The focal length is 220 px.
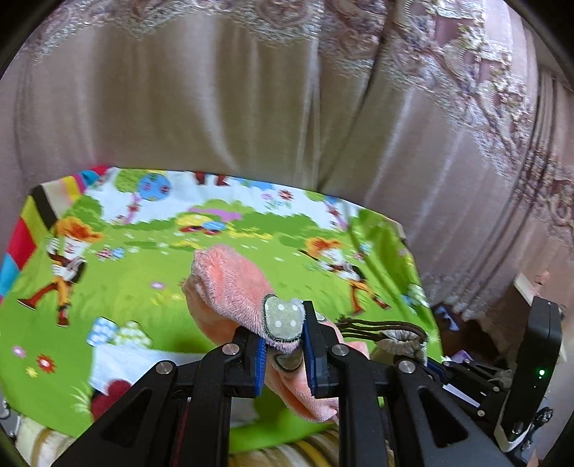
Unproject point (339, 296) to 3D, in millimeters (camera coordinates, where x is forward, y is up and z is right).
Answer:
(423, -94, 113)

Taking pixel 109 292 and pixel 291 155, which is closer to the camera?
pixel 109 292

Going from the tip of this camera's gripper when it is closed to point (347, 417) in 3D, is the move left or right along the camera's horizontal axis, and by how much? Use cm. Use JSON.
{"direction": "right", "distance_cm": 1.8}

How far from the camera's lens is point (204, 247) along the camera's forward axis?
1.431ft

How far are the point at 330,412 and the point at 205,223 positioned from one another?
482 mm

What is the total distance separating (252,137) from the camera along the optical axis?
525 mm

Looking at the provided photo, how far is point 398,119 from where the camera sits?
496mm

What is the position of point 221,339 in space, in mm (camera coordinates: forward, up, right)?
(119, -53, -36)

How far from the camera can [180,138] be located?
0.469 m

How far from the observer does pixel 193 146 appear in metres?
0.500

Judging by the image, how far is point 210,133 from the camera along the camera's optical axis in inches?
19.05

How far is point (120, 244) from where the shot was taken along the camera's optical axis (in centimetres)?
36.5

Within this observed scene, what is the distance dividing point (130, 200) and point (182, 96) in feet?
0.999

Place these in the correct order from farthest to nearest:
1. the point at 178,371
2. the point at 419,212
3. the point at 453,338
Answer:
the point at 453,338 > the point at 419,212 > the point at 178,371

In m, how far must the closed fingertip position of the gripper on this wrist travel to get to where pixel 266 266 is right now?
0.313

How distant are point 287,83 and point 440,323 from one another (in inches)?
72.44

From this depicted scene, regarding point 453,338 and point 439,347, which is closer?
point 439,347

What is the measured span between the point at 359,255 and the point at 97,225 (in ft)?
2.191

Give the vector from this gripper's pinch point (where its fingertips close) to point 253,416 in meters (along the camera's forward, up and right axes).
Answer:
(0.074, -0.162, -0.034)

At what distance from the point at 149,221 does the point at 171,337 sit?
0.315m

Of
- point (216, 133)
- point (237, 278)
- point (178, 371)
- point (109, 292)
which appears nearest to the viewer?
point (178, 371)

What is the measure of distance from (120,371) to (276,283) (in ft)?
0.999

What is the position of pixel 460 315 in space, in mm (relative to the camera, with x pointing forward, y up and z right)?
(1321, -543, 1457)

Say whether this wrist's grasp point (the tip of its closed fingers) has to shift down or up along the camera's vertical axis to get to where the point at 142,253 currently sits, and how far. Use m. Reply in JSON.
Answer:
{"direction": "up", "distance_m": 0.026}

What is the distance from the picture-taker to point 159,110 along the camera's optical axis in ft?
1.275

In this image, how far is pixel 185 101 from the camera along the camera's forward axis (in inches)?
15.50
